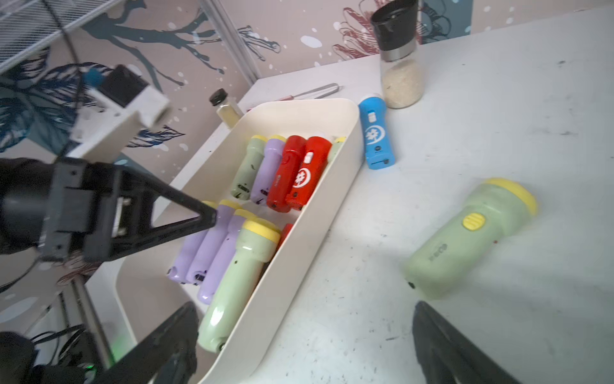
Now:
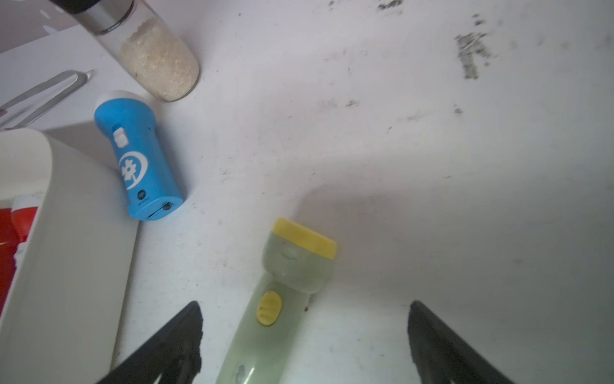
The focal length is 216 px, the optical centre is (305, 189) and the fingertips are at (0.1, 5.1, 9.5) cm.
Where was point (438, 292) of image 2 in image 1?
out of view
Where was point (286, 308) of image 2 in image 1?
[487, 226]
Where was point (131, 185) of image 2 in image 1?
[372, 142]
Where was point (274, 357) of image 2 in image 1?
[469, 250]
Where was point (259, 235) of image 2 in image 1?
[450, 198]
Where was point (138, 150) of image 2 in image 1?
[381, 125]
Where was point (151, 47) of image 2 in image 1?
[409, 73]
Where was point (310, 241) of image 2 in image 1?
[520, 192]
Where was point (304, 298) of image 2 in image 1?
[498, 232]
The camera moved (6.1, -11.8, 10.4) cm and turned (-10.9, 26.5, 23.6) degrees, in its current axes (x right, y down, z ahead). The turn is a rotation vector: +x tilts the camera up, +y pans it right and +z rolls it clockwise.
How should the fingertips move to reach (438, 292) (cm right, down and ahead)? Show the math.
Same point in image 1: out of view, so can't triangulate
Depth ≈ 14.2 cm
Right of the camera ≈ 8.8 cm
Down from the camera ≈ 6.3 cm
Offset = (right, down, depth) - fingertips = (8.8, 6.3, 14.2) - (0.1, 5.1, 9.5) = (8.7, 1.2, 4.7) cm
Between the fingers? no
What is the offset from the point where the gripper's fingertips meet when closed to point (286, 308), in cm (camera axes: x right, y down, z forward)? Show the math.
Same point in image 1: (487, 226)
Lens distortion: small
With the camera's turn undone = (487, 226) rotated by (10.9, -26.5, -23.6) degrees = (353, 139)
Shift in y = 139 - 308 = -169 px
Pixels from centre = 139 - 189 = -50 px
Depth = (focal length * move down - pixels from centre * move ahead) / shift = (216 * (-11.8) - (-50) * 10.4) / (-169) = (-2548.8 - (-520)) / (-169) = -2028.8 / (-169) = 12.0 cm
Right of the camera ≈ -1.0 cm
Down from the camera ≈ 6.2 cm
Offset = (right, down, depth) - fingertips = (-1.0, 6.2, 12.0) - (0.1, 5.1, 9.5) = (-1.1, 1.1, 2.5) cm
Between the fingers? no
